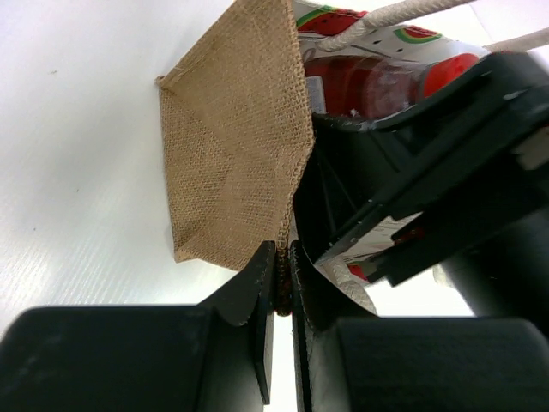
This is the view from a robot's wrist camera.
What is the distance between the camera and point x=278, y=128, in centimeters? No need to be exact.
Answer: 15 centimeters.
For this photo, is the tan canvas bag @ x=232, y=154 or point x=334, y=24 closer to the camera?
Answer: Point x=334, y=24.
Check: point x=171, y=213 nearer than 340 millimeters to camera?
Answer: Yes.
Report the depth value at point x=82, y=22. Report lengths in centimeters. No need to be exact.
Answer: 22 centimeters.
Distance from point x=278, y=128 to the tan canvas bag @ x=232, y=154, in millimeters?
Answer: 47 millimeters.
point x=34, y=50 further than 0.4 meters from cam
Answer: No.
